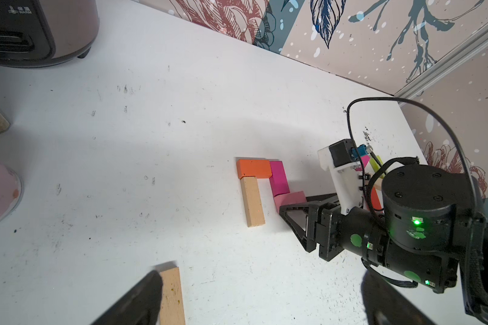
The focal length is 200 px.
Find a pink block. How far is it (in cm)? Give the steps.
Pixel: (278, 184)
Edges: (273, 161), (281, 194)
Size in pixels = √((281 - 273)² + (194 - 161)²) = 34 px
True size ≈ 5.9 cm
Distance = focal length × true size / size in pixels = 200 × 5.9 / 34 = 34.7 cm
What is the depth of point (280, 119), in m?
0.456
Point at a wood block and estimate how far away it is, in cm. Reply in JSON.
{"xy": [250, 191], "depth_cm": 33.2}
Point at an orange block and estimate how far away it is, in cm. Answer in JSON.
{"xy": [250, 167], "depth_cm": 35.0}
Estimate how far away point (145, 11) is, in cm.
41.1
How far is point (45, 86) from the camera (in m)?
0.275
